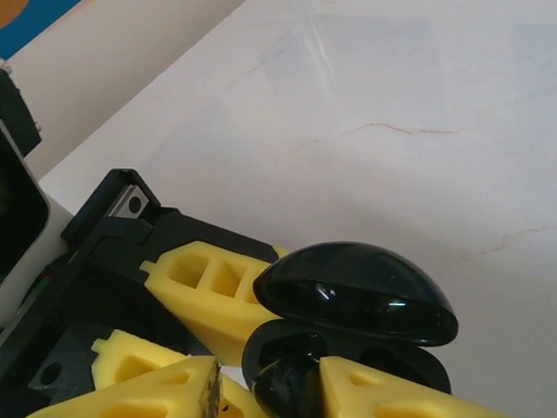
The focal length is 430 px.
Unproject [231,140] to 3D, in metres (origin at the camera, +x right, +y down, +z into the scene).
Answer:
(-0.048, -0.070, 0.443)

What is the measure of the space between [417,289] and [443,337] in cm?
1.3

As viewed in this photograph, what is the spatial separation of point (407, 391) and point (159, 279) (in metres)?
0.07

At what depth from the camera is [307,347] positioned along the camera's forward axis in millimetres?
103

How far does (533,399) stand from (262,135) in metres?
0.31

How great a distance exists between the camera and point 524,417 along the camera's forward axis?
192mm

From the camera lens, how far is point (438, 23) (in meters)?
0.42

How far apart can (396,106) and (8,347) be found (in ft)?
1.09

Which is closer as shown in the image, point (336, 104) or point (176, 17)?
point (336, 104)

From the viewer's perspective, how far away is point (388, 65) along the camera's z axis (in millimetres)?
411

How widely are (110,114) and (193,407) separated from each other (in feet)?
2.31

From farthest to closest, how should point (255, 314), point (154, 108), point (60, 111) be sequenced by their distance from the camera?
point (60, 111)
point (154, 108)
point (255, 314)

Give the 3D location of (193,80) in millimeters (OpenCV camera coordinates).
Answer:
(-115, -174, 581)

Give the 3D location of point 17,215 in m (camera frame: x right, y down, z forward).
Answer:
(-0.062, 0.002, 0.099)

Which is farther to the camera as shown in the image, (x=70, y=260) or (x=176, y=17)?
(x=176, y=17)

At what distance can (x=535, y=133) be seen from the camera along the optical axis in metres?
0.29

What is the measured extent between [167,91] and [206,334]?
52.8 cm

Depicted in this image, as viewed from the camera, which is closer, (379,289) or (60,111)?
(379,289)

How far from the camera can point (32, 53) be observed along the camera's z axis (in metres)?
0.59

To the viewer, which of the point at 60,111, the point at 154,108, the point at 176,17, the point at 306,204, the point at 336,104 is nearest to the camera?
the point at 306,204

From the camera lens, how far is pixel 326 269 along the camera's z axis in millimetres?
96

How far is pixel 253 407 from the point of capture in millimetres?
99

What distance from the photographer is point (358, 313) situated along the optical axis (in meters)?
0.10
